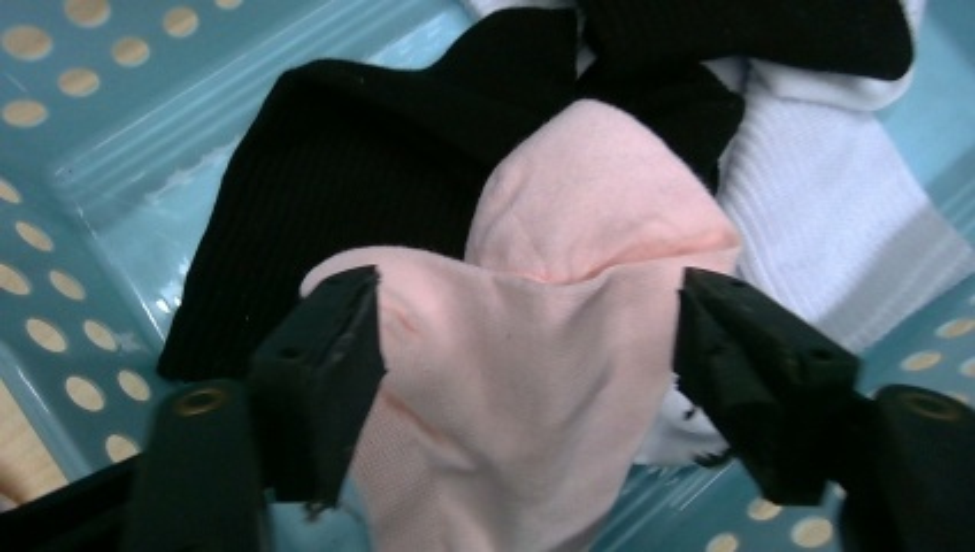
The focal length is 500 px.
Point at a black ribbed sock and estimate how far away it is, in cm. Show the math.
Pixel: (371, 152)
Edges: (194, 262), (573, 54)
Size in pixels = sqrt((573 - 194)^2 + (262 - 54)^2) = 432 px
Actual size: about 12.2 cm
Distance = focal length * actual size / size in pixels = 500 * 12.2 / 432 = 14.1 cm
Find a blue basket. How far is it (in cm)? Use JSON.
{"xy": [129, 104], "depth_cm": 14.1}
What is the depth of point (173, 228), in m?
0.145
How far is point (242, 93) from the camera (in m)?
0.152
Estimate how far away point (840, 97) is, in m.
0.149
